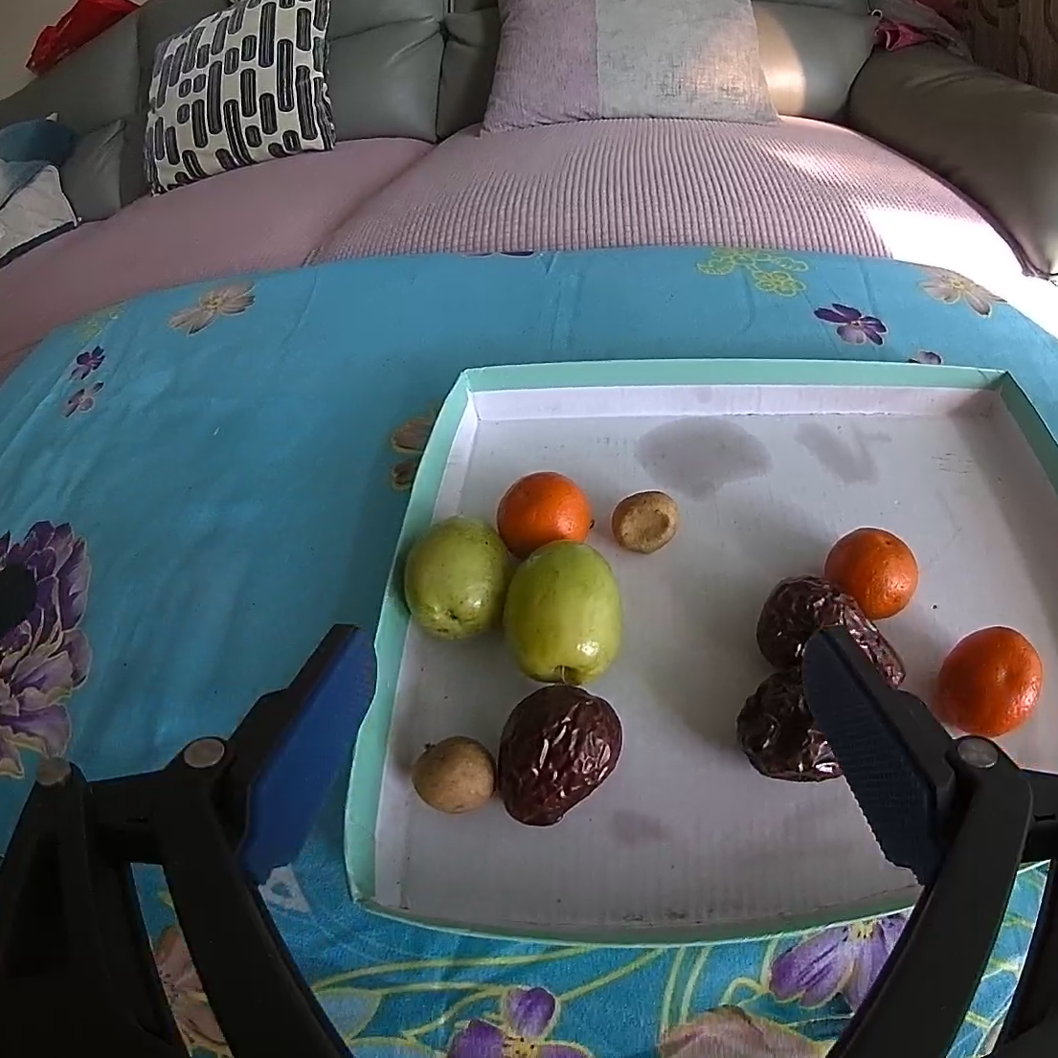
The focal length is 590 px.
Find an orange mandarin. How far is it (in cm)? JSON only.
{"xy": [543, 513], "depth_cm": 21.0}
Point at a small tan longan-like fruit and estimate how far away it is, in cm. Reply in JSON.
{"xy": [643, 520], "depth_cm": 21.8}
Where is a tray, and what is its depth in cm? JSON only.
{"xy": [436, 465], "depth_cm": 24.1}
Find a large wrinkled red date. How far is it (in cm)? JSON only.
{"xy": [560, 754], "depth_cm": 15.2}
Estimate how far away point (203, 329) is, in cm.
38.8
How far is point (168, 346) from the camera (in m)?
0.38
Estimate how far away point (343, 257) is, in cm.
49.8
